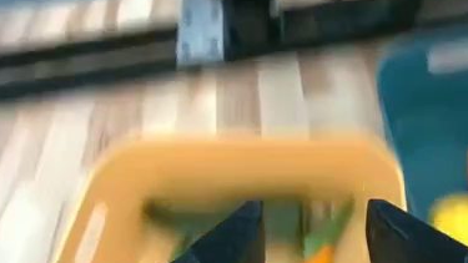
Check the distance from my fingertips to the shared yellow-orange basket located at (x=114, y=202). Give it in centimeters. ~21.9 cm
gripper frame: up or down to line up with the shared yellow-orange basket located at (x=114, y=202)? down
